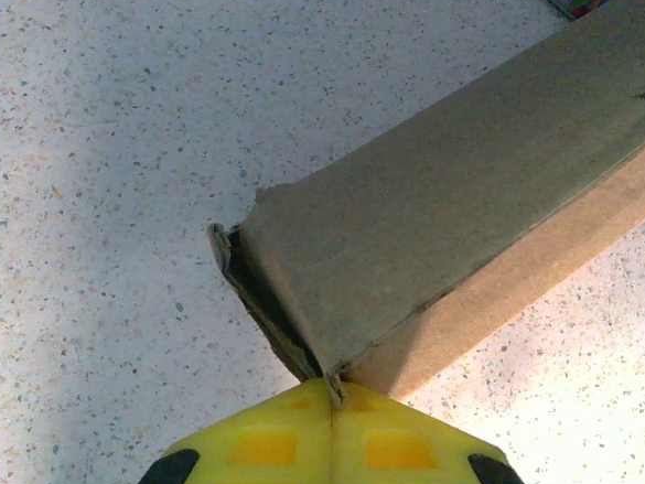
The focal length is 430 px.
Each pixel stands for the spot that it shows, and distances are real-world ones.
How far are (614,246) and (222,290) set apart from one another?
25.8cm

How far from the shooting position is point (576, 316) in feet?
0.893

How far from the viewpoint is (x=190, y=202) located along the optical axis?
9.82 inches

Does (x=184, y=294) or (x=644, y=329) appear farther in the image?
(x=644, y=329)

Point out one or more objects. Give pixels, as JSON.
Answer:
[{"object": "paper box", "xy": [448, 196]}]

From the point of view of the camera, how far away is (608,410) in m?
0.266

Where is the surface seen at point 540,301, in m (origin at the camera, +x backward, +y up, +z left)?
(-0.271, -0.038, -0.140)

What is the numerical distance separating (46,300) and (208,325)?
0.088m

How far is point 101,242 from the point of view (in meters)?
0.240

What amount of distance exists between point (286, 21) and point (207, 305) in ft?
0.603

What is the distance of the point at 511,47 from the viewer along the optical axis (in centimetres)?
29.4

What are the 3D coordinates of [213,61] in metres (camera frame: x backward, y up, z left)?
(-0.263, 0.110, 0.067)

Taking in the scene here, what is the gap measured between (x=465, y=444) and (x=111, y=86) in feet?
0.879

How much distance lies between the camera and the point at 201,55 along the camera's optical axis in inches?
10.36

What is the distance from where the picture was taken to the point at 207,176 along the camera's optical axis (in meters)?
0.253

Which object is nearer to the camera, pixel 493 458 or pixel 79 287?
pixel 493 458

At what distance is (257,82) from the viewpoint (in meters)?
0.266

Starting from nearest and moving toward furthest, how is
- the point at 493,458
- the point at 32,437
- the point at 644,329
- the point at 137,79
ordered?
the point at 493,458, the point at 32,437, the point at 137,79, the point at 644,329
